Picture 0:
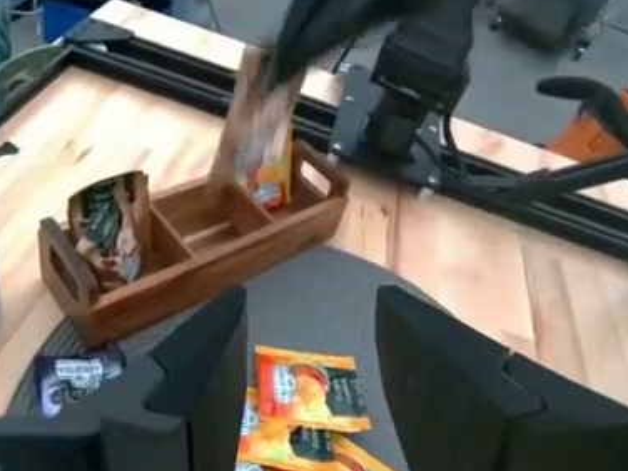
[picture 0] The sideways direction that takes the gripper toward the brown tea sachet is left.
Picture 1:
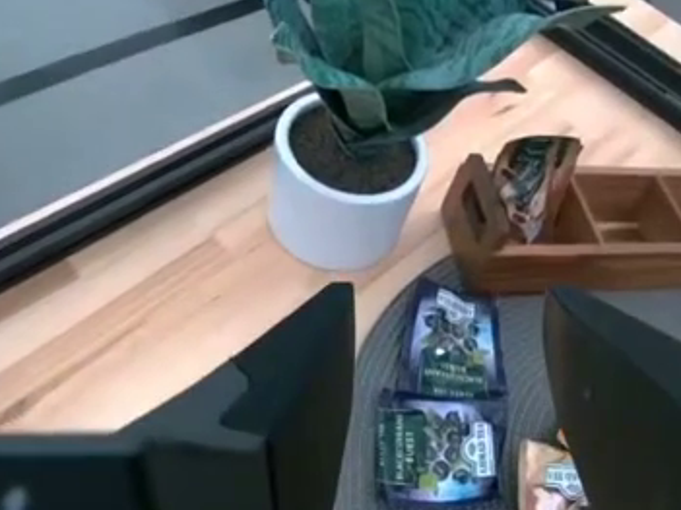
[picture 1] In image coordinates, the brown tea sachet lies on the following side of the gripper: right.
